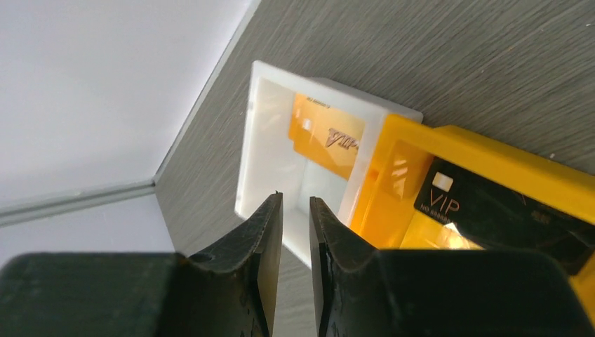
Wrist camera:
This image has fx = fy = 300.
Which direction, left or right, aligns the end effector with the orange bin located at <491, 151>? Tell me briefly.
I'd say right.
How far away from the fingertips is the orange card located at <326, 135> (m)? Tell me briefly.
It's 0.106 m.
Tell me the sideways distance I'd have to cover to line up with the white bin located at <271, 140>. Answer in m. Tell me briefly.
0.022 m to the left.
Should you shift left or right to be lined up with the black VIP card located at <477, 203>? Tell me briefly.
The answer is right.
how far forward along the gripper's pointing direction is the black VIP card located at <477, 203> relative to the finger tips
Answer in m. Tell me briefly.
The black VIP card located at <477, 203>: 0.015 m.
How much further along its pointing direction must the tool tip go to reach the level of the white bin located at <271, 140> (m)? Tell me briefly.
Approx. 0.109 m.
